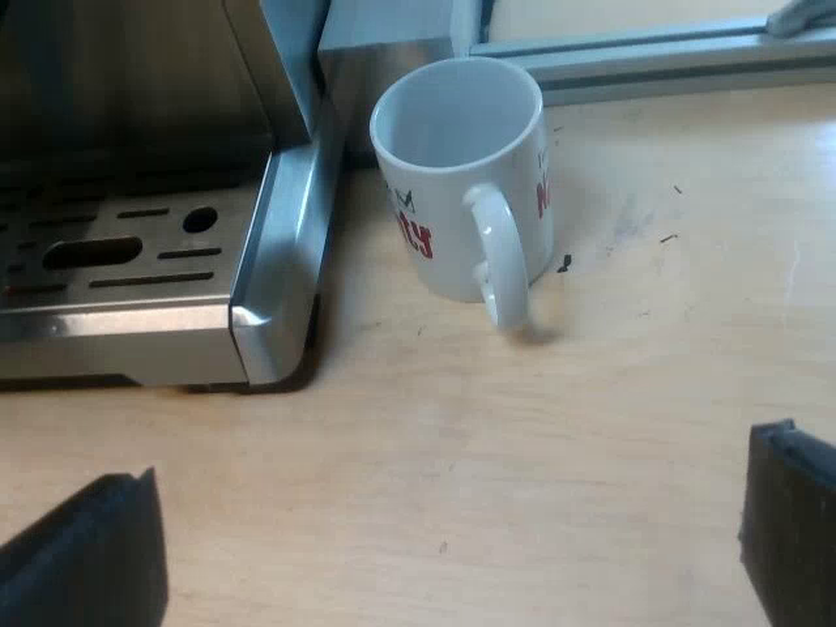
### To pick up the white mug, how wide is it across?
Approx. 0.077 m

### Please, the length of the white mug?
Approx. 0.122 m

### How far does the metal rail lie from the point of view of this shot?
Approx. 0.483 m

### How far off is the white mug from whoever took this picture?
Approx. 0.354 m

